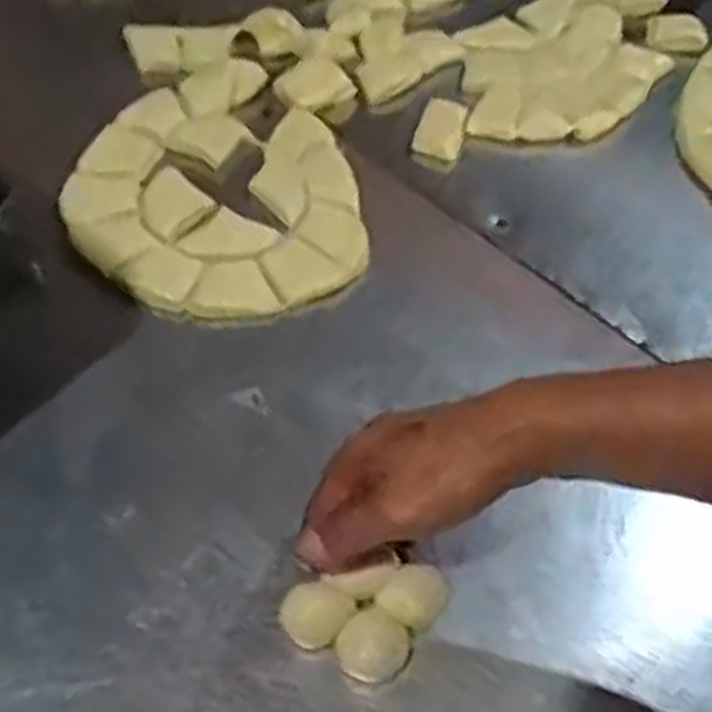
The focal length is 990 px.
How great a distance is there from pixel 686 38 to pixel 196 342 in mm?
453

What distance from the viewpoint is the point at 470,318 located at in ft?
2.013

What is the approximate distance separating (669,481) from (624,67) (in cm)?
44.4

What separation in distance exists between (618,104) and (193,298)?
342 mm

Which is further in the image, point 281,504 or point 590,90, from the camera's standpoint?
point 590,90

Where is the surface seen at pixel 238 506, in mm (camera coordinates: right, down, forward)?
(-63, 81, 533)

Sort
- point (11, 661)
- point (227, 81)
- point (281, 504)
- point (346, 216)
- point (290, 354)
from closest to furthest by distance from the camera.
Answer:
point (11, 661)
point (281, 504)
point (290, 354)
point (346, 216)
point (227, 81)

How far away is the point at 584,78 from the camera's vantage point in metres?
0.735

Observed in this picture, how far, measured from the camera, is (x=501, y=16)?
0.757 m

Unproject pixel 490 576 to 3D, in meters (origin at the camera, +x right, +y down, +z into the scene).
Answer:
(0.070, 0.115, 0.509)

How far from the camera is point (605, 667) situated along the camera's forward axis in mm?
484

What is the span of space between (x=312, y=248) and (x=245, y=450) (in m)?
0.148

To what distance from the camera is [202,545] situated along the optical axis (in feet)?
1.714

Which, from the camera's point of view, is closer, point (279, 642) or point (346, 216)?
point (279, 642)

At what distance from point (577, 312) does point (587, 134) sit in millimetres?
152

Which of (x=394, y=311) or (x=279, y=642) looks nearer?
(x=279, y=642)

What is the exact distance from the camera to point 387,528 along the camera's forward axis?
0.423m

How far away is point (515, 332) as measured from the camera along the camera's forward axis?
2.002 ft

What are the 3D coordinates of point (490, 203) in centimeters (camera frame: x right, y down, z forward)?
(9.1, -10.3, 67.1)

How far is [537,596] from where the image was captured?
505 mm

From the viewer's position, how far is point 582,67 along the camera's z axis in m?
0.749

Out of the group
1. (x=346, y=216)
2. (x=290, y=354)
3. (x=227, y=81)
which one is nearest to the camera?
(x=290, y=354)

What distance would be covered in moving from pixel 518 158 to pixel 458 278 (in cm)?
11.5
